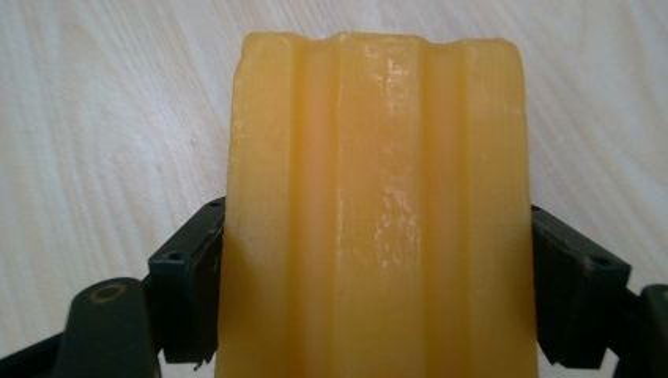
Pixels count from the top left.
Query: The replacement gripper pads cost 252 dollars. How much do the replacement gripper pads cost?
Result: The replacement gripper pads cost 252 dollars.
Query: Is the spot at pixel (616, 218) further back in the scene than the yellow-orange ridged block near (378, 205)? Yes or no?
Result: Yes.
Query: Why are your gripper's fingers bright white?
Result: They're black, not white.
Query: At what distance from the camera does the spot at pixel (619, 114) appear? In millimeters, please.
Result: It's roughly 120 mm from the lens.
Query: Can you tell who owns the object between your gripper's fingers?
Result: No, I can't tell from the photo who owns it.
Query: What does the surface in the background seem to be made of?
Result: It seems to be made of light wood or a wood-look laminate.
